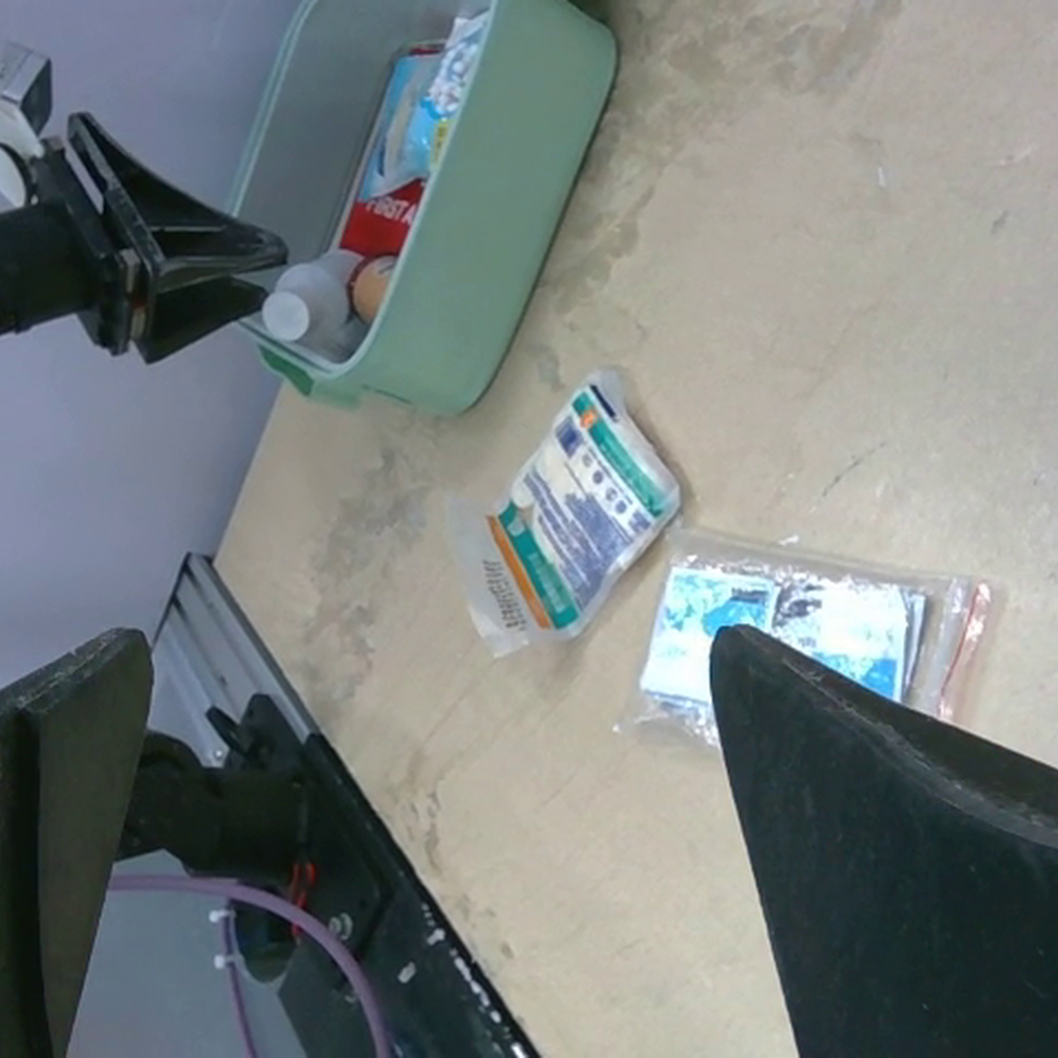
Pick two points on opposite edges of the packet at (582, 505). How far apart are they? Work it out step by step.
Real span ≈ 10.8 cm
Edge pixels: (470, 605), (652, 445)
Span in the image = √((652 - 470)² + (605 - 445)²) = 242 px
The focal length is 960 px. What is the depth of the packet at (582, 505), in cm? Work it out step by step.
Depth = focal length × real span / span in the image = 960 × 10.8 / 242 = 42.8 cm
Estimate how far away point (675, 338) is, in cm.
42.4
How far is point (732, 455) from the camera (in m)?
0.39
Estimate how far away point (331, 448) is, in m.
0.65
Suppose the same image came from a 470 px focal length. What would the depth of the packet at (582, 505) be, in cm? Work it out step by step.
Depth = focal length × real span / span in the image = 470 × 10.8 / 242 = 21.0 cm
